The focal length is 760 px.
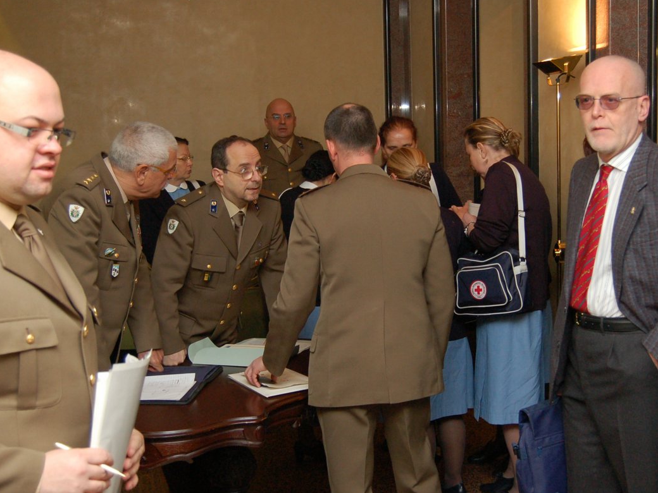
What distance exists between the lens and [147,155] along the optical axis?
320 cm

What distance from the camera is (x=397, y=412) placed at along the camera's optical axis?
2.83 meters

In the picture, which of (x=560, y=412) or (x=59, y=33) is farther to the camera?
(x=59, y=33)

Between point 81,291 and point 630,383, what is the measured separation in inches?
65.2

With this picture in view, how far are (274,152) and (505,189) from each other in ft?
13.2

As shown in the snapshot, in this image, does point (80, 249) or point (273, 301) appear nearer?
point (80, 249)

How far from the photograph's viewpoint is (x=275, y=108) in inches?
289

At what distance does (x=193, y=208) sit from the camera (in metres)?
3.62

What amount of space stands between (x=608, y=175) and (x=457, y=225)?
1.31 m

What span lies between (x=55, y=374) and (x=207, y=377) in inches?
59.6

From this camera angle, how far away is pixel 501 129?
12.4 ft

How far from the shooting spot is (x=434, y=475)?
290 cm

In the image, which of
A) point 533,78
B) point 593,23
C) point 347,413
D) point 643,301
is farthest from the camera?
point 533,78

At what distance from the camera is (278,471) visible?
4301 mm

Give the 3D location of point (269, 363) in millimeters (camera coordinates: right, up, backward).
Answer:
(-225, -443, -2893)

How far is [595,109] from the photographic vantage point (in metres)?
2.45

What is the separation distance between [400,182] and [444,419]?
1.39 meters

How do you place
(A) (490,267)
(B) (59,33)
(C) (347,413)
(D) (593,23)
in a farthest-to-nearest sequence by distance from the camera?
(B) (59,33) > (D) (593,23) > (A) (490,267) > (C) (347,413)

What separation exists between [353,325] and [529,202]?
1.37 m

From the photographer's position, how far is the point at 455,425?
3.71 meters

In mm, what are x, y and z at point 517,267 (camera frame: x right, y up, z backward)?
(903, -102, -3596)

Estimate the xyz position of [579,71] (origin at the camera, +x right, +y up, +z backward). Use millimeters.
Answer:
(1575, 1101, -4720)

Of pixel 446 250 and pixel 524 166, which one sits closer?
pixel 446 250
